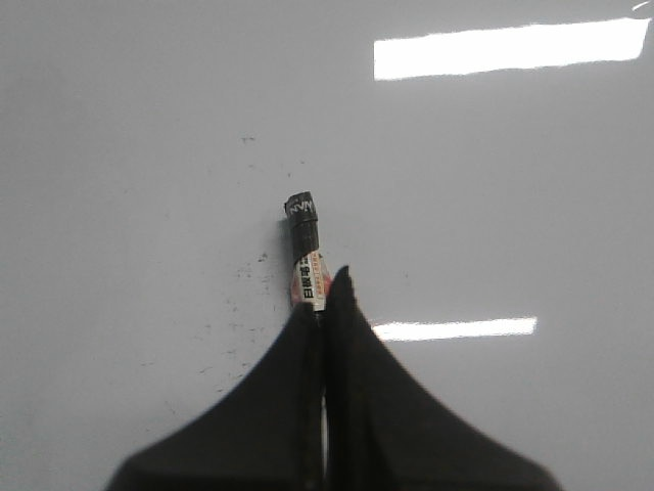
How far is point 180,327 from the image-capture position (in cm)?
34.3

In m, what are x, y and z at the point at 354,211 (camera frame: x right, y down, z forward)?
(0.019, -0.008, 0.363)

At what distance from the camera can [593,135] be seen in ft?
1.23

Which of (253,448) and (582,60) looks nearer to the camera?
(253,448)

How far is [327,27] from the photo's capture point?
0.40m

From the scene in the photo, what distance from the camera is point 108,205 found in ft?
1.21

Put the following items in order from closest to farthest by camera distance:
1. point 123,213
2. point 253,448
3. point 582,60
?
1. point 253,448
2. point 123,213
3. point 582,60

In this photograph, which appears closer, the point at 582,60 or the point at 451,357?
the point at 451,357

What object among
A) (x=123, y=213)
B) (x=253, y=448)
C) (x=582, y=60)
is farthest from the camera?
(x=582, y=60)

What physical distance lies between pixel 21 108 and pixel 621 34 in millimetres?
468

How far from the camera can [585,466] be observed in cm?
31.6

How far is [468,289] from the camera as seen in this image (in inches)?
13.67

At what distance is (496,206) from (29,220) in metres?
0.34

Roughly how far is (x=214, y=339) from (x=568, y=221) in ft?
0.86

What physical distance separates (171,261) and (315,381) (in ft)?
0.91

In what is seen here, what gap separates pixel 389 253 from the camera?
1.165 ft

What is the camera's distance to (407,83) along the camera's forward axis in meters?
0.39

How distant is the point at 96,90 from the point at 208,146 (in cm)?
10.1

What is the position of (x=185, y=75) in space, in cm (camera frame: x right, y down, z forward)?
(-11.1, -11.5, 39.4)

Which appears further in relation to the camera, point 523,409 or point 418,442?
point 523,409

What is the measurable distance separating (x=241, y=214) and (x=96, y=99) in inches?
5.82

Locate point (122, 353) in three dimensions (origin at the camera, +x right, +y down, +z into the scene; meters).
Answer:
(-0.138, 0.088, 0.339)

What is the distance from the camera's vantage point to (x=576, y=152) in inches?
14.62
